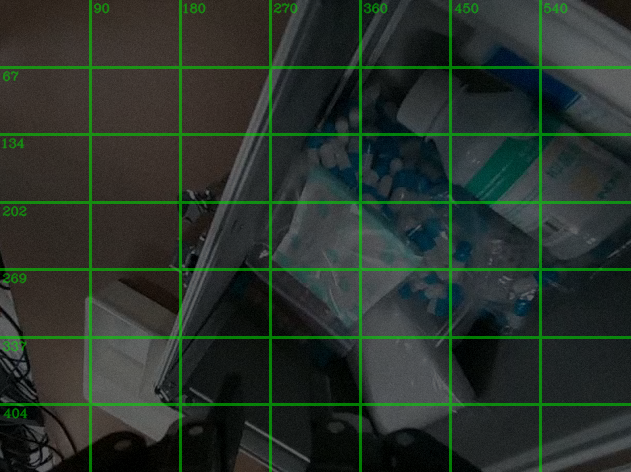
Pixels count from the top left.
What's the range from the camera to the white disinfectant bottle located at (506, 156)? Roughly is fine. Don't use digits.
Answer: sixteen centimetres
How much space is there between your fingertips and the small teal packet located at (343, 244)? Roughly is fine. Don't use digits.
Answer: eight centimetres
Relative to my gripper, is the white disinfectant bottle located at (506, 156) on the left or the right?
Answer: right
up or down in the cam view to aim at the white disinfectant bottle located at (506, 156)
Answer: up
